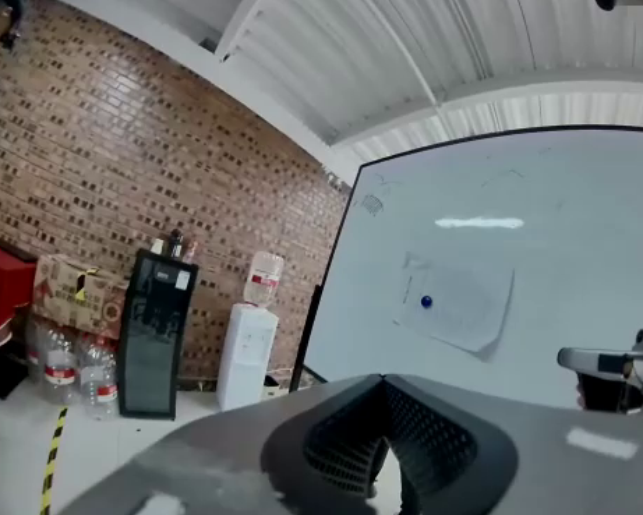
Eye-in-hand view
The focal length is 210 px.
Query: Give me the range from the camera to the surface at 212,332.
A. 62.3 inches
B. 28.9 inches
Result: A. 62.3 inches
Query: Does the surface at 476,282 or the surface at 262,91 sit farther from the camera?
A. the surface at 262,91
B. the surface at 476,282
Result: A. the surface at 262,91
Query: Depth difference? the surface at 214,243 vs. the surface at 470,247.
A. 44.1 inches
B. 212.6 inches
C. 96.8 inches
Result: A. 44.1 inches
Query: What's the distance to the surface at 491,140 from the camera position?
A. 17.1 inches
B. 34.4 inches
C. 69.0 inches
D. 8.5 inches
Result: A. 17.1 inches
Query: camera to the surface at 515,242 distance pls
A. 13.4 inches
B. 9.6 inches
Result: A. 13.4 inches
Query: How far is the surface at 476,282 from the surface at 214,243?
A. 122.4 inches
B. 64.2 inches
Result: B. 64.2 inches
